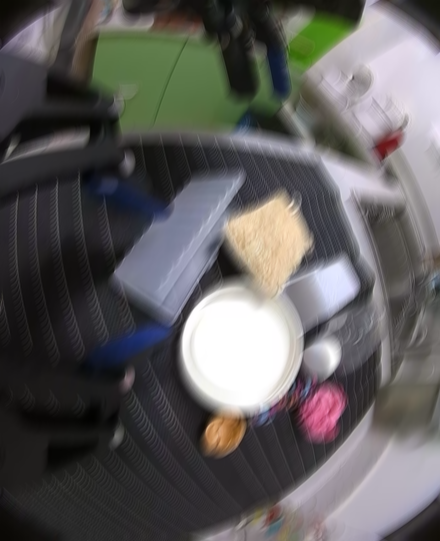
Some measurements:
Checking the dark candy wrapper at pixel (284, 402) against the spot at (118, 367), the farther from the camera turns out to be the dark candy wrapper at pixel (284, 402).
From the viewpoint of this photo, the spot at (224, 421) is 0.131 metres away.
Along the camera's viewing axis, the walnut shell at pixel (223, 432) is 0.128 metres out.
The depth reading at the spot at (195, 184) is 0.152 metres.
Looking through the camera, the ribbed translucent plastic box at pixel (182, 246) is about 0.111 metres away.
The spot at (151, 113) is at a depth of 0.916 metres.
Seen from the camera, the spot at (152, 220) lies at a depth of 0.139 metres.
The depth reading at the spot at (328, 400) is 0.154 metres.
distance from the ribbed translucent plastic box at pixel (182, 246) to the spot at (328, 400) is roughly 0.192 metres
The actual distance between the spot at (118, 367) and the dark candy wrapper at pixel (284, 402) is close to 0.136 metres.
